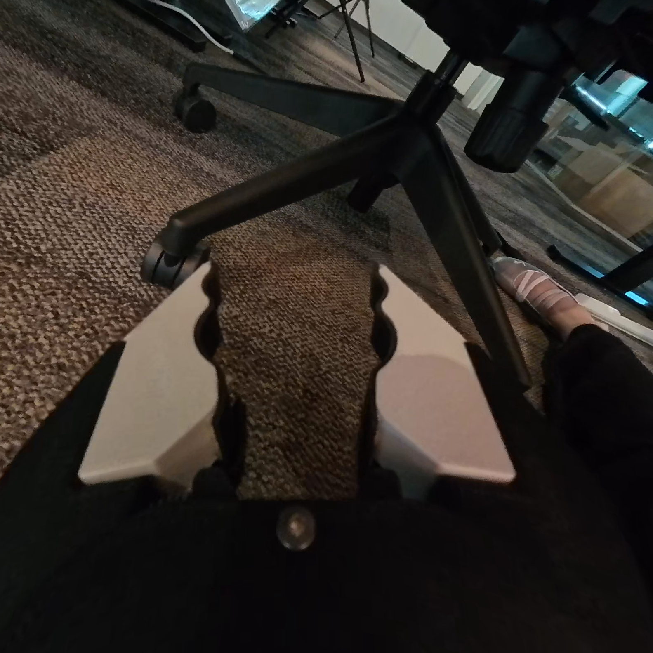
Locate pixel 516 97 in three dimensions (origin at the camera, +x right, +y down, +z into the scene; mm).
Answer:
(187, -231, 330)

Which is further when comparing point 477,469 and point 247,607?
point 477,469

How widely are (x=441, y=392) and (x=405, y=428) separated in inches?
0.56

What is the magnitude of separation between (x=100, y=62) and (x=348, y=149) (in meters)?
0.530

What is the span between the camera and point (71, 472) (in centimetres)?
5.9

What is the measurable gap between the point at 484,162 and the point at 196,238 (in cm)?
31.3

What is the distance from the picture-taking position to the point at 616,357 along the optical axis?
0.579 metres

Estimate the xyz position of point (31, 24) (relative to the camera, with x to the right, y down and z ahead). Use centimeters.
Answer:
(-49.9, -51.1, 47.9)

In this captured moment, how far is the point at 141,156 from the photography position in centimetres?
42.8

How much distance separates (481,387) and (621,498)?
476 millimetres

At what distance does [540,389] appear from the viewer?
60.3cm

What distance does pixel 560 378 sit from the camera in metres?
0.602

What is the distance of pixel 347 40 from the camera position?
102.74 inches

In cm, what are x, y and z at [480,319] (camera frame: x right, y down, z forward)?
(17.7, -1.1, 40.6)

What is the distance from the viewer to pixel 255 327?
361mm

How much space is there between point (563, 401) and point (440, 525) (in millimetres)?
626

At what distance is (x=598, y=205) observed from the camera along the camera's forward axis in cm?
266.4

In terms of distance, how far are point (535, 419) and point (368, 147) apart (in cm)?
36.6

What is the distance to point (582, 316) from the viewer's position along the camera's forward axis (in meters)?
0.686
